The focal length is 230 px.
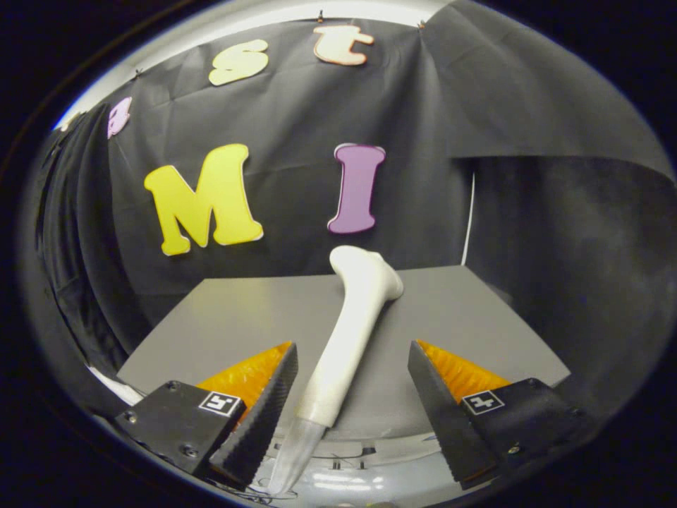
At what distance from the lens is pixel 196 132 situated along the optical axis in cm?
46.6

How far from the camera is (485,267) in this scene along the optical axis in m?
0.51

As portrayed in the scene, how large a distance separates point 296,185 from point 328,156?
12.7cm

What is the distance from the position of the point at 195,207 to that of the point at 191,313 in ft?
1.32

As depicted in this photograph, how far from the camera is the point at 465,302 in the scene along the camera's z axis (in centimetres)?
27.7

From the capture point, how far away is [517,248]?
1.243 ft

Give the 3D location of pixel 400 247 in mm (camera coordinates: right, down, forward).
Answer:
(187, -24, 674)

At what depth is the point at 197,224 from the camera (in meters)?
0.57

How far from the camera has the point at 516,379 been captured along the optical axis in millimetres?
131

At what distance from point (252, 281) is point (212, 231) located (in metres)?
0.31

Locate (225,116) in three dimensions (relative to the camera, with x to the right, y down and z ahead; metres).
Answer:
(-0.335, -0.448, 0.467)

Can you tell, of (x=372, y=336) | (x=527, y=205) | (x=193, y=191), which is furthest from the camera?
(x=193, y=191)

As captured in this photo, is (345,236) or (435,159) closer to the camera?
(435,159)

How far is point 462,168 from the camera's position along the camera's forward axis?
0.51 metres

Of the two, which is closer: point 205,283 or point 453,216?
point 205,283

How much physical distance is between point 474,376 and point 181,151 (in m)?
0.79

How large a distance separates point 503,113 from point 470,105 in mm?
115

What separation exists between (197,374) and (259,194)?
0.53 metres

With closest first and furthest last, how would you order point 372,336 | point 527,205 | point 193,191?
point 372,336 < point 527,205 < point 193,191

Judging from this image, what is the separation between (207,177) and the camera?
20.60 inches

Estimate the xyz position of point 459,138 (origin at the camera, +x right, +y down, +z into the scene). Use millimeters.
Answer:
(291, -332, 432)

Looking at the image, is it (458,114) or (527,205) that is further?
(458,114)

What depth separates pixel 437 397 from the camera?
0.259ft
